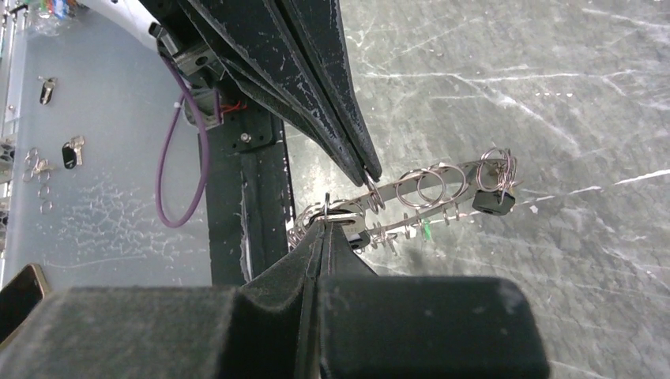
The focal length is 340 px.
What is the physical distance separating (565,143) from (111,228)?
58.9cm

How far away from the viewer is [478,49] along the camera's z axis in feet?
1.299

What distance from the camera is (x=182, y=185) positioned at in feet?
1.545

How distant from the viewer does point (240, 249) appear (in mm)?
422

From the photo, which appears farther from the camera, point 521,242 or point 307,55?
point 521,242

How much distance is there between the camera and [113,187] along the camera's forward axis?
19.98 inches

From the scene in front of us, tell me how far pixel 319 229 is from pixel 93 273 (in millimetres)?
504

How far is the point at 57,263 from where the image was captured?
50.8cm

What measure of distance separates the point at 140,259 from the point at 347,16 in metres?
0.432

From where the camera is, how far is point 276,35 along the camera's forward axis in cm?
10.7

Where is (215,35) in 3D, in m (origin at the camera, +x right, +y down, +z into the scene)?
(-0.048, -0.058, 0.129)

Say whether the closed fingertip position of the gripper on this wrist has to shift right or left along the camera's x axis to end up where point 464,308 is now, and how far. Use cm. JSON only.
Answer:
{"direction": "right", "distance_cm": 1.7}

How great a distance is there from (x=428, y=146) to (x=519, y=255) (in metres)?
0.146

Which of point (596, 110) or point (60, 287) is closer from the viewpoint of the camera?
point (596, 110)

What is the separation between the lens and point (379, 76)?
0.425 m

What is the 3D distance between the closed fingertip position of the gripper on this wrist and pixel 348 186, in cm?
25.7

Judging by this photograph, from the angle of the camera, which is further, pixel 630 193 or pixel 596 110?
pixel 596 110

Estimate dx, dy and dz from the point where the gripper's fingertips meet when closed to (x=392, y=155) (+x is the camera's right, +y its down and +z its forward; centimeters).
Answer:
(6.5, -5.7, 24.9)

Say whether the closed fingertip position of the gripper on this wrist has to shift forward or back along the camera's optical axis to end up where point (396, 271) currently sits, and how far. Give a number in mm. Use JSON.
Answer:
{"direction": "forward", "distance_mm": 219}

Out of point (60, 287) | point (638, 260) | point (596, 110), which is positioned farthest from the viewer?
point (60, 287)

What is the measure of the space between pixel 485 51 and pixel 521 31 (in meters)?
0.044

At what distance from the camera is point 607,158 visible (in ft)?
1.095

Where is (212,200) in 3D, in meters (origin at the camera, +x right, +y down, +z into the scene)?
(-0.168, 0.016, 0.449)

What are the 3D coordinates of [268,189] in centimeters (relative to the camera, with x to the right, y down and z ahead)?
(-9.2, 0.2, 43.3)

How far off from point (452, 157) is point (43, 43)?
76.8 centimetres

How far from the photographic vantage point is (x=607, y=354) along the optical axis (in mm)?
300

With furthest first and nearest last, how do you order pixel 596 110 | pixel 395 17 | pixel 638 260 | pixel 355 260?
pixel 395 17, pixel 596 110, pixel 638 260, pixel 355 260
